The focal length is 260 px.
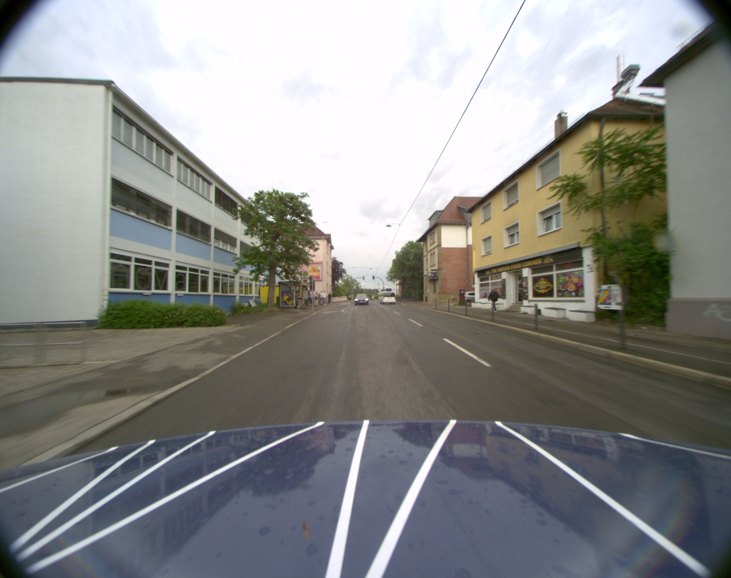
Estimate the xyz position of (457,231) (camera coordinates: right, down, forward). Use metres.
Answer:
(12.12, -8.05, 34.42)

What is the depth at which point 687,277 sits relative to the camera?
8.41 metres

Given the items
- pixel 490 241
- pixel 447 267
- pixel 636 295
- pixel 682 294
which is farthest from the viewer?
pixel 447 267

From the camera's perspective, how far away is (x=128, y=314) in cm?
1096

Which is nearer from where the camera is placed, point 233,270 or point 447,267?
point 233,270

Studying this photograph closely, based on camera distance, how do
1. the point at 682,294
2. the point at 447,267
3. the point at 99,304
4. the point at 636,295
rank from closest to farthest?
the point at 682,294 < the point at 636,295 < the point at 99,304 < the point at 447,267

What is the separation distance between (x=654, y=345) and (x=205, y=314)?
52.3 ft

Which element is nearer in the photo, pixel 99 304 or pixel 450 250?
pixel 99 304

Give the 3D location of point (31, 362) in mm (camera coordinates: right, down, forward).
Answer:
(-8414, 1776, 6445)

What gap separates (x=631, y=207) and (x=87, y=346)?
71.4 ft

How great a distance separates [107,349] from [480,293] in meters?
23.7

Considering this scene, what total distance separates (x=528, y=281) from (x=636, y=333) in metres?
6.84

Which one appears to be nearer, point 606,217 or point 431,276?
point 606,217

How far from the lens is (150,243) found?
1382 cm

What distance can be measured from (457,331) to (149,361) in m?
9.79

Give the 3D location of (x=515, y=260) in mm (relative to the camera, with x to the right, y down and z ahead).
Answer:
(9892, -2053, 17065)

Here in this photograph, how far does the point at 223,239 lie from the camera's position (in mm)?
21143

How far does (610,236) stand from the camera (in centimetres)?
1101

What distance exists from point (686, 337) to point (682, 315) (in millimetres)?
708

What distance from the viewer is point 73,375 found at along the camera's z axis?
17.5 feet

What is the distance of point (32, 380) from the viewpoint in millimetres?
5200

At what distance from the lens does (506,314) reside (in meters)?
17.0

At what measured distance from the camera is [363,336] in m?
9.30
